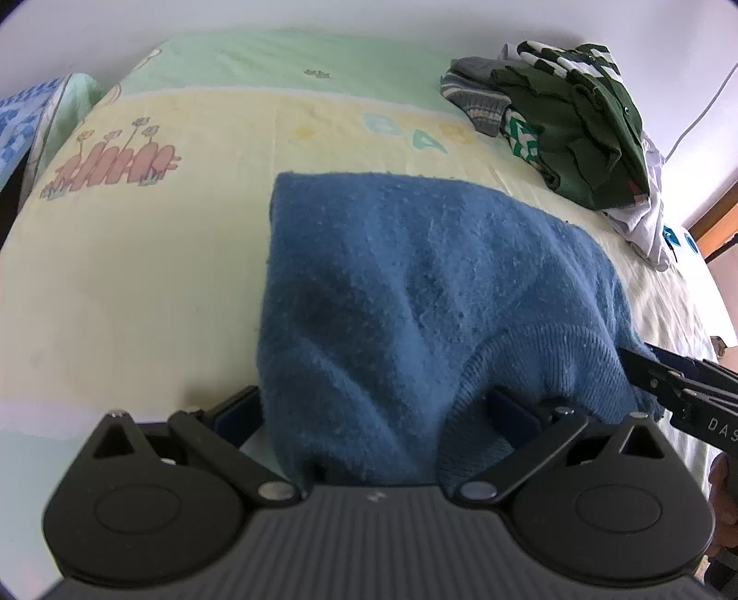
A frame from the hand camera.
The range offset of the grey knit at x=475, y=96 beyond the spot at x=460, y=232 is 7 inches.
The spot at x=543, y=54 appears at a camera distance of 13 inches.
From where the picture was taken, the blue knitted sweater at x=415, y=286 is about 5 inches away.
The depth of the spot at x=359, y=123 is 11 inches.
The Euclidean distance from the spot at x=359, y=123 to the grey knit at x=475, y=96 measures 6 inches.
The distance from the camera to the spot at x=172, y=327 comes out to 6 inches.
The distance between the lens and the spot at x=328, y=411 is 4 inches.
